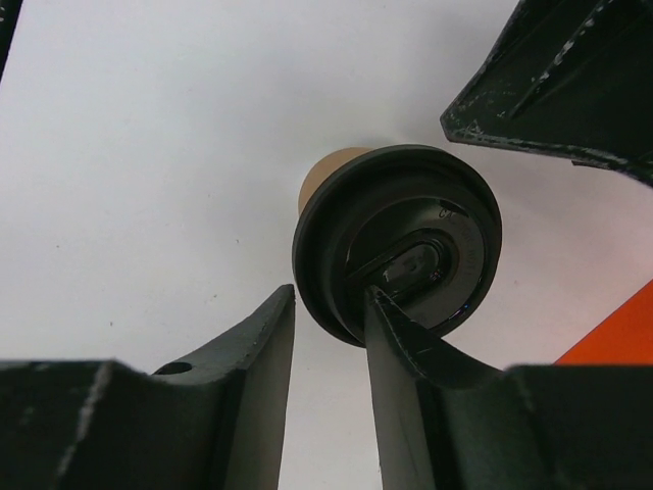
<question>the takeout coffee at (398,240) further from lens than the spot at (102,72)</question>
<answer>No</answer>
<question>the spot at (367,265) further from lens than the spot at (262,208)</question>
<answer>No</answer>
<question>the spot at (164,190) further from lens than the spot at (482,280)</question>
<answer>Yes</answer>
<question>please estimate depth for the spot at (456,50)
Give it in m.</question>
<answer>0.226</answer>
